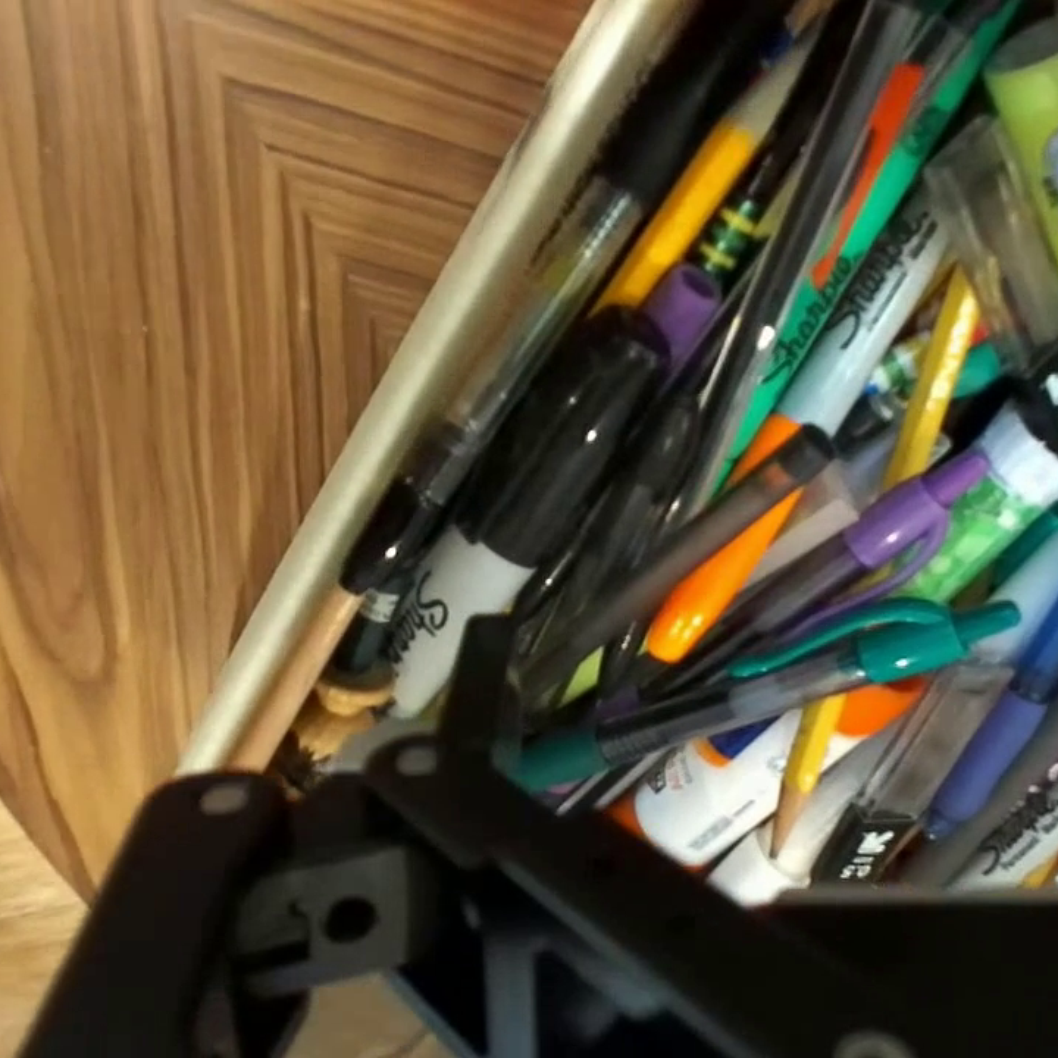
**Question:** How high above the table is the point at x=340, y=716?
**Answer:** 5.7 centimetres

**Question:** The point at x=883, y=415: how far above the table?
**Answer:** 4.5 centimetres

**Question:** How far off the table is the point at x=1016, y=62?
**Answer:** 5.1 centimetres

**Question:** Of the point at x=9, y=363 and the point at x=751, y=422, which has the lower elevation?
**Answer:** the point at x=9, y=363

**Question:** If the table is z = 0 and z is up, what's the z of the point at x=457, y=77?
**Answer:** 0.0 centimetres

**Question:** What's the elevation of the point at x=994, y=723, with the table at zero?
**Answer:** 5.7 centimetres

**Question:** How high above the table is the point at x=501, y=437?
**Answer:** 6.2 centimetres

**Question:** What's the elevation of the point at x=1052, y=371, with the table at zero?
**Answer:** 5.0 centimetres

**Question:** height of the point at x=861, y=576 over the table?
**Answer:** 5.4 centimetres

